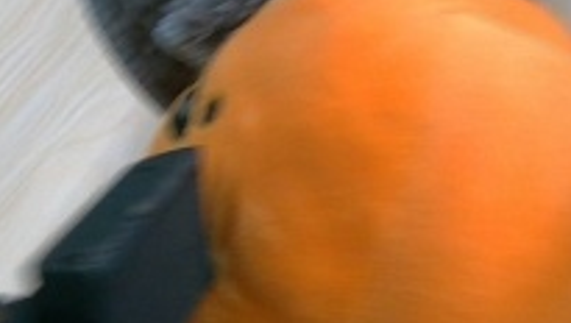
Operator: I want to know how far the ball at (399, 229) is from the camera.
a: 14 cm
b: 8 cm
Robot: b
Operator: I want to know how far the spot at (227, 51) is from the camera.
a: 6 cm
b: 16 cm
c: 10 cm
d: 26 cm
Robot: c
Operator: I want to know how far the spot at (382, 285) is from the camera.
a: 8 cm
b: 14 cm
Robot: a
